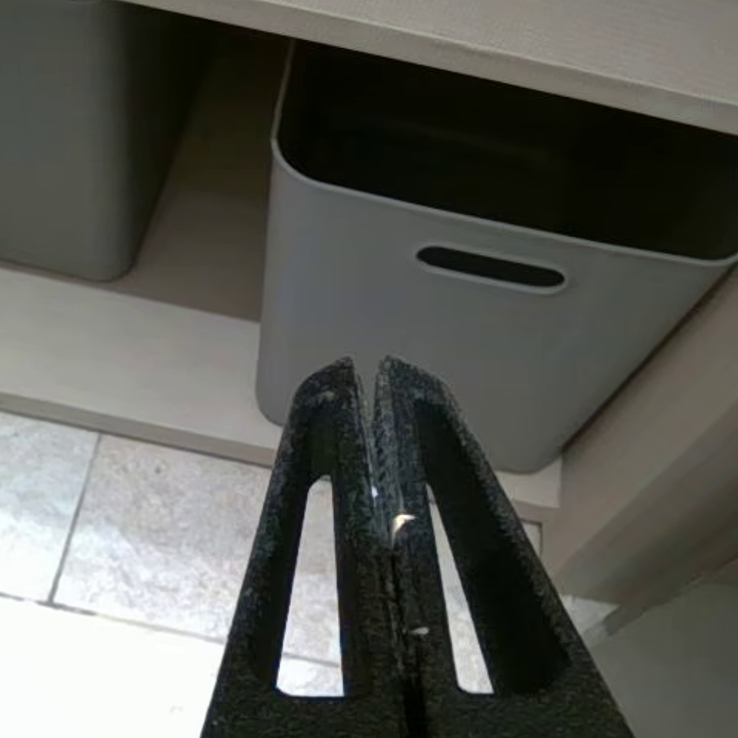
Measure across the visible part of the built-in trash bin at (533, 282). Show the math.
Physical span ≈ 23.0 cm
Endpoints: (270, 226), (683, 315)
Span in pixels = sqrt((683 - 270)^2 + (315 - 226)^2) = 422 px
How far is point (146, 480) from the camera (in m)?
0.775
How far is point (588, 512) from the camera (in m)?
0.686
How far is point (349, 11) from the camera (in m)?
0.402
